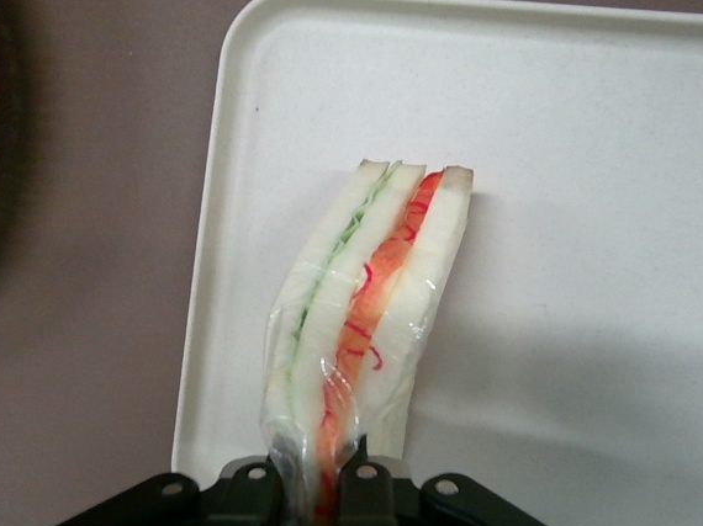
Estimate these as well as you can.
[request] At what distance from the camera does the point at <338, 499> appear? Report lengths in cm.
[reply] 10.7
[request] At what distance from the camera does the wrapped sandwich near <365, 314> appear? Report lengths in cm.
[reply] 15.2
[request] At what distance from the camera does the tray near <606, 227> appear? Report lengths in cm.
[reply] 19.7
